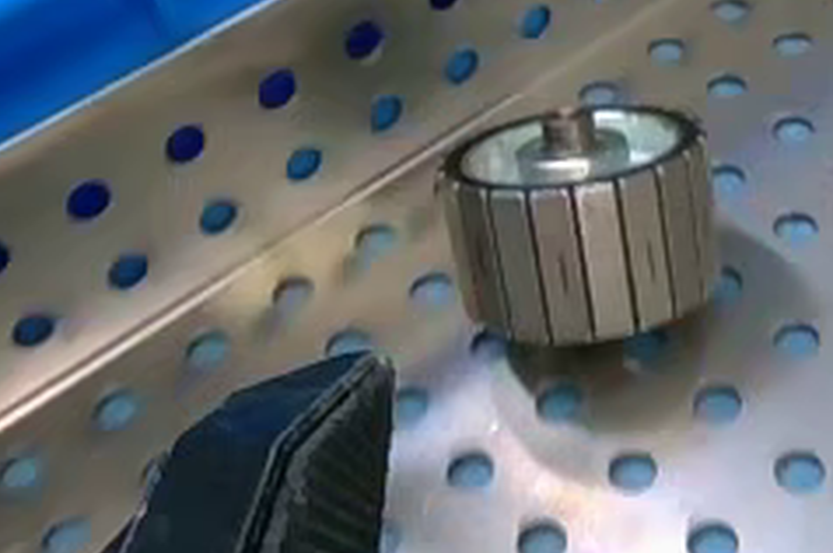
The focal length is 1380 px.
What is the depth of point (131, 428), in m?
0.186
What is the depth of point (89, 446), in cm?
18.4
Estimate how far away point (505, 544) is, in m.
0.170
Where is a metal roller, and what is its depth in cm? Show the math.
Location: (582, 236)
Endpoints: (452, 245), (711, 208)
Apparent size = √((711 − 452)² + (245 − 208)²) = 262 px
Actual size ≈ 3.4 cm
Distance = focal length × actual size / apparent size = 1380 × 3.4 / 262 = 17.9 cm
